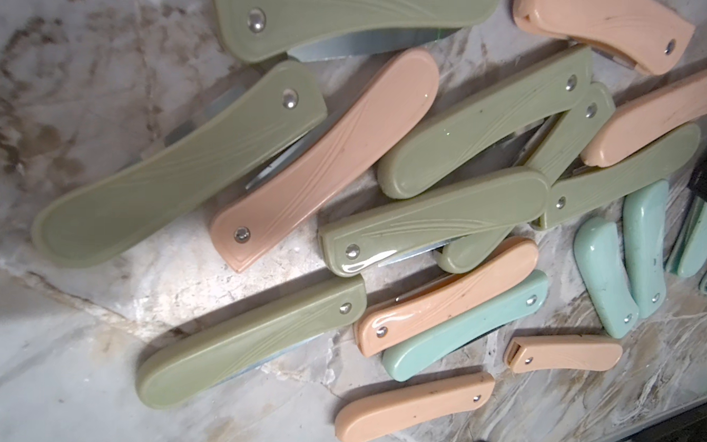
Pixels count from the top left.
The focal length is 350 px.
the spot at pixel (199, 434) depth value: 14.3 cm
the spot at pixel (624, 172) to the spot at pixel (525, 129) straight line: 6.9 cm
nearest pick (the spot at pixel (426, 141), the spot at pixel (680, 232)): The spot at pixel (426, 141)
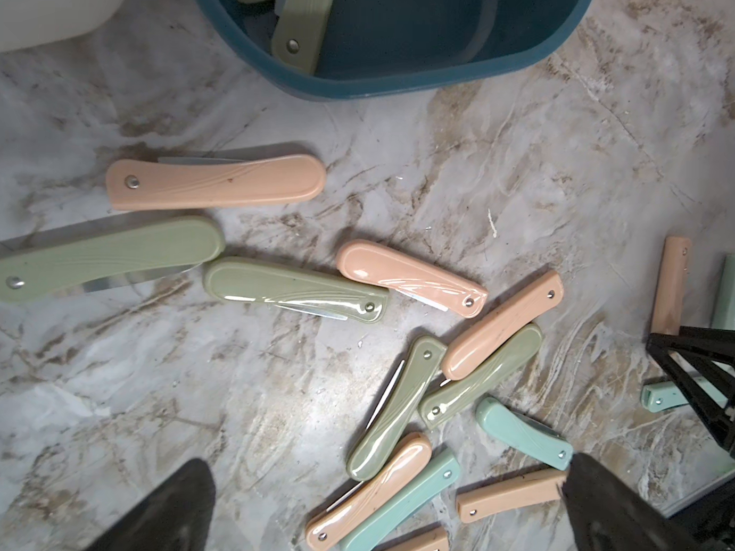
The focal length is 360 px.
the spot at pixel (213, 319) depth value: 20.0 cm
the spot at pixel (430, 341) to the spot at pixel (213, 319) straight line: 12.5 cm
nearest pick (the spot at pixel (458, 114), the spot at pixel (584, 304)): The spot at pixel (458, 114)
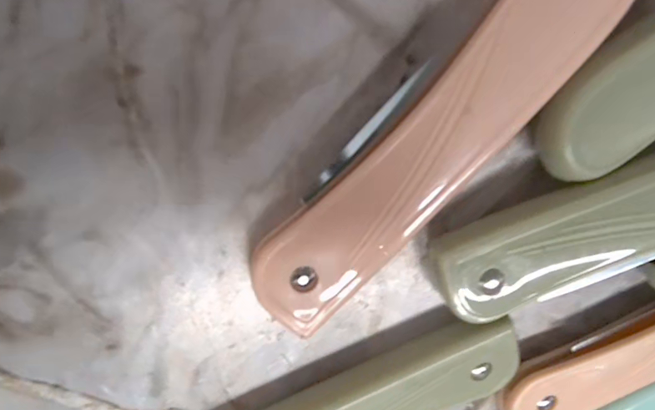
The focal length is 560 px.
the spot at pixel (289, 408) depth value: 12.9 cm
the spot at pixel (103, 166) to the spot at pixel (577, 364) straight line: 12.0 cm
